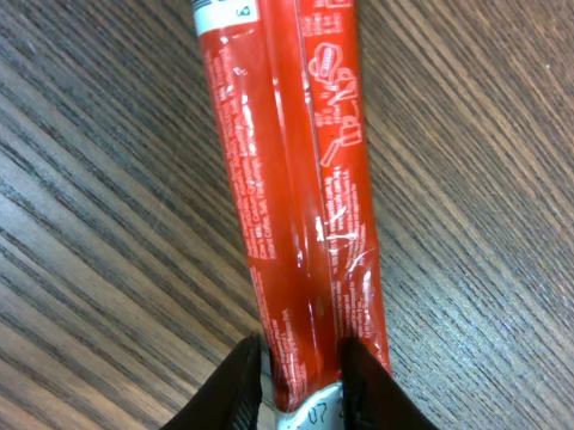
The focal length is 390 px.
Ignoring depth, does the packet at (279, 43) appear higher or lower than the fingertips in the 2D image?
In the 2D image, the packet at (279, 43) appears higher than the fingertips.
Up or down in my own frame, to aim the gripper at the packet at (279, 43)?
The gripper should go up.
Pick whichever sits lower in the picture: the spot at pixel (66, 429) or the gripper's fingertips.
In the picture, the spot at pixel (66, 429) appears lower than the gripper's fingertips.
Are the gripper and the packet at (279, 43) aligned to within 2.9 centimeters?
no
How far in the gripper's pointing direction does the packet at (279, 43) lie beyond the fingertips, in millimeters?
5 millimeters more.
